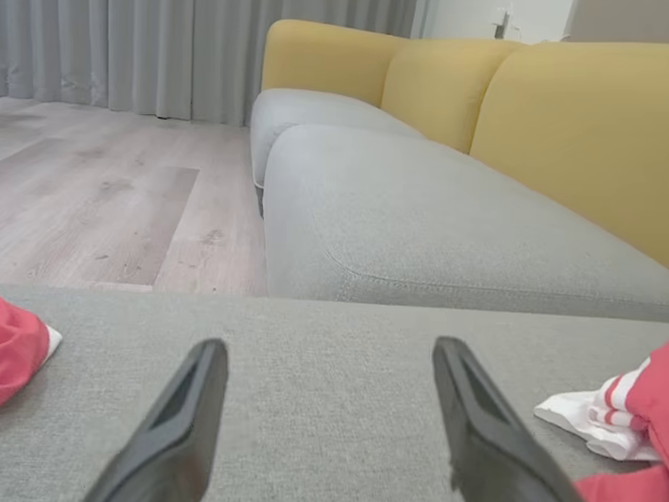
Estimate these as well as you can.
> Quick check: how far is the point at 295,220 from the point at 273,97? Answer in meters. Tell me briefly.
~1.63 m
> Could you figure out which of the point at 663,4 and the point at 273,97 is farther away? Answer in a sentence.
The farther one is the point at 273,97.
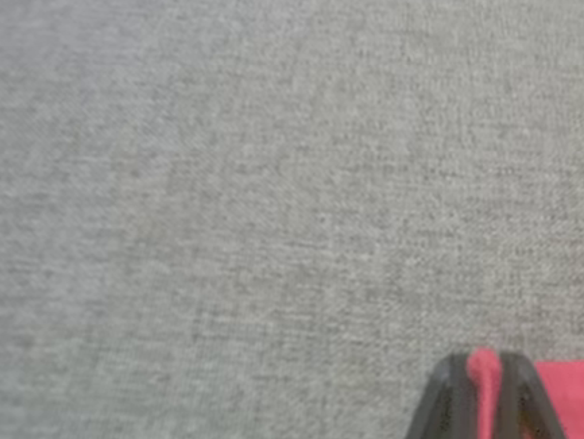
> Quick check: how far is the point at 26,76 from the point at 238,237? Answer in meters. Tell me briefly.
~0.06 m
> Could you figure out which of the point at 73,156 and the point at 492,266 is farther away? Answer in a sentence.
The farther one is the point at 73,156.
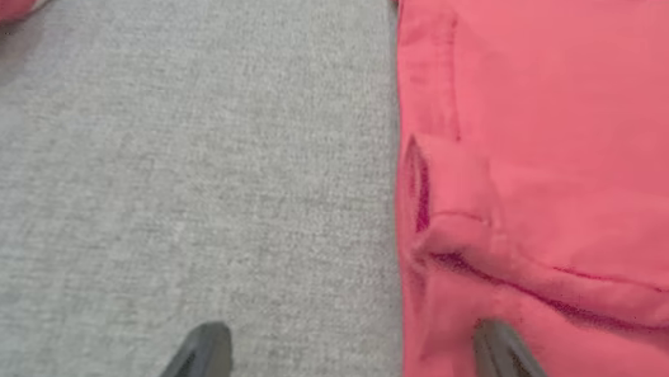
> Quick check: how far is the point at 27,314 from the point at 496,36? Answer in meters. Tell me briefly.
~0.17 m
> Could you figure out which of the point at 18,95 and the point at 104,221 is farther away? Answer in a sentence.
The farther one is the point at 18,95.
